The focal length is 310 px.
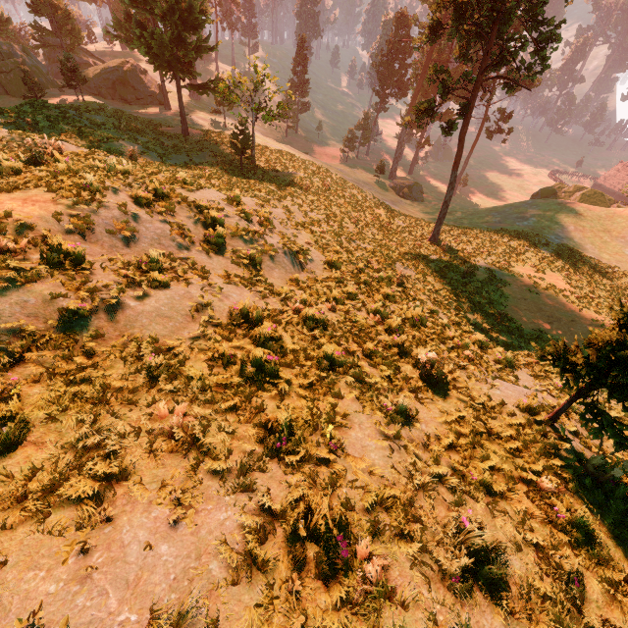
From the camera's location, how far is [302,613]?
2.62m

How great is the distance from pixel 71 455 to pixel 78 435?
0.24 metres

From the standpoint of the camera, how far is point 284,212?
655 inches

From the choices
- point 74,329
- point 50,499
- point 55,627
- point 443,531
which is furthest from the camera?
point 74,329

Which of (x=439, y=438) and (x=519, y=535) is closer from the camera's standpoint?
(x=519, y=535)

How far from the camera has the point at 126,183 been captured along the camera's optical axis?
9.02m

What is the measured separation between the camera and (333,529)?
3.12 meters

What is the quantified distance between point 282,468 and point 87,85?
5512cm

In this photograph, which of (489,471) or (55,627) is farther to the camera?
(489,471)

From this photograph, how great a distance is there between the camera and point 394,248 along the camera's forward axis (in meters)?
20.3

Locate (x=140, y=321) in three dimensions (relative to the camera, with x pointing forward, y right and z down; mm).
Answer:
(5434, -2997, 127)

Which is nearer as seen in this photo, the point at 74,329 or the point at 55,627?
the point at 55,627

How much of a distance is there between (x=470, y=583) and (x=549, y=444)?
3591mm

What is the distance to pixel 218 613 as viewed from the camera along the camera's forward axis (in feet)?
8.24

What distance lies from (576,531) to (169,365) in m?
6.27

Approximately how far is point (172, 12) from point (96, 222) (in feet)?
86.1

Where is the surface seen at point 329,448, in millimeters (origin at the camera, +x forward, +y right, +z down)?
(4301, 208, 1848)

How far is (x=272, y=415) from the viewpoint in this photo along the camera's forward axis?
14.7 feet

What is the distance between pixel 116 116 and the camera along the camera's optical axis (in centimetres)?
2645

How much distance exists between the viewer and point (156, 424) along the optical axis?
13.2 ft

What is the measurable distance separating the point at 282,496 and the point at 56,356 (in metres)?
3.65

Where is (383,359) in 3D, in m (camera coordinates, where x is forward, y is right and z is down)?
(7.28, 1.60, 1.06)

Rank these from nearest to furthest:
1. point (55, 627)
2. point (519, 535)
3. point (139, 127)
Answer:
point (55, 627) → point (519, 535) → point (139, 127)
